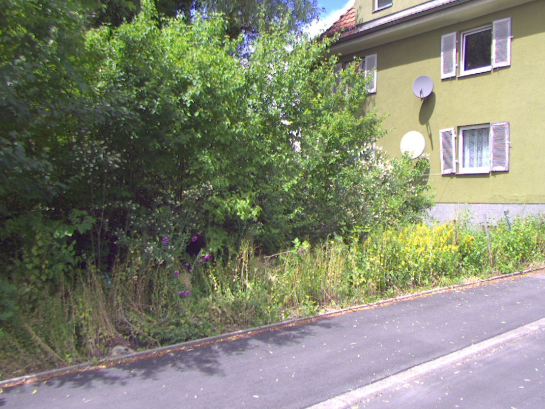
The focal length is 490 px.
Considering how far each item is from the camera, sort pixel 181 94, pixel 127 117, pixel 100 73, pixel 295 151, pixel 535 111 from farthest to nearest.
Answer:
pixel 535 111, pixel 295 151, pixel 181 94, pixel 100 73, pixel 127 117

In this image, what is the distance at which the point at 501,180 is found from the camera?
526 inches

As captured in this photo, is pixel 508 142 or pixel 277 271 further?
pixel 508 142

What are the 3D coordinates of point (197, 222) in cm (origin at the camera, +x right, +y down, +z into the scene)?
(-111, 25, 710)

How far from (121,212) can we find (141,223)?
54.5 inches

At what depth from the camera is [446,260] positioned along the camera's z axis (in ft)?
28.3

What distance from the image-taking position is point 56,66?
5.47 metres

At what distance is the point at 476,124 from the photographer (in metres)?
14.0

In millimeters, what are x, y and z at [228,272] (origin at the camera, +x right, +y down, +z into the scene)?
(-606, 883, 6621)

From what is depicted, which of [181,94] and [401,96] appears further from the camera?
[401,96]

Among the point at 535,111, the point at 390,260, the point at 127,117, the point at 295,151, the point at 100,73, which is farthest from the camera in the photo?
the point at 535,111

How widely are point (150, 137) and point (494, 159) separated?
10.6 meters

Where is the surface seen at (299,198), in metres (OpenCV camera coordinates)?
(0.49, -0.10, 8.94)

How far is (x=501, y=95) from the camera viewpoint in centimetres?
1334

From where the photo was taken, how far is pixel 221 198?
20.1 feet

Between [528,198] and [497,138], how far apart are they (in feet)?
5.77

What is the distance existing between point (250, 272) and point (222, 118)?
2079 millimetres

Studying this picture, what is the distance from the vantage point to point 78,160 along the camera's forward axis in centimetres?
544

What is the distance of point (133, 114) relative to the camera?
5.55 meters

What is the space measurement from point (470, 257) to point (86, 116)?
7.09 metres

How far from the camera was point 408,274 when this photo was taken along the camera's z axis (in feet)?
26.0

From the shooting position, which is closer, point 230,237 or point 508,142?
point 230,237

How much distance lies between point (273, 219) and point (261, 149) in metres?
1.00
